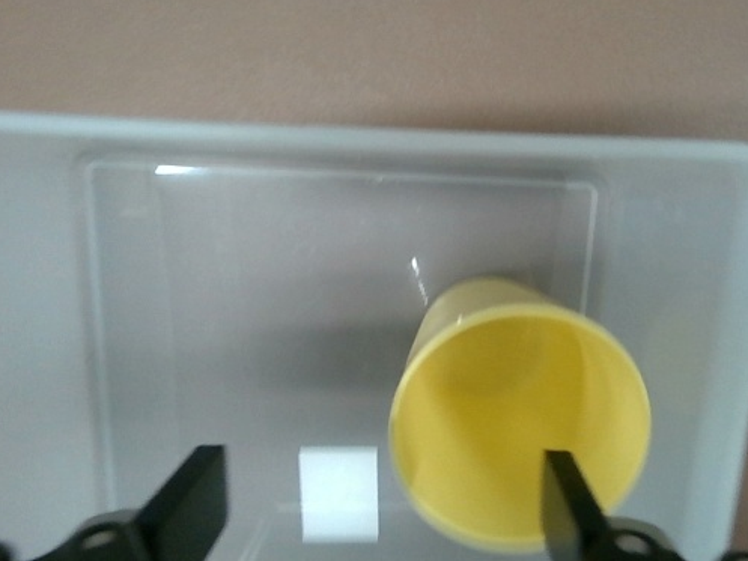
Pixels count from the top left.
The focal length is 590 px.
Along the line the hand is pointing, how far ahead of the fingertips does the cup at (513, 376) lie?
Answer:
Estimated 9.1 cm.
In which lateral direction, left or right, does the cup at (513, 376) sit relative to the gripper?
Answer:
Right for the cup at (513, 376).
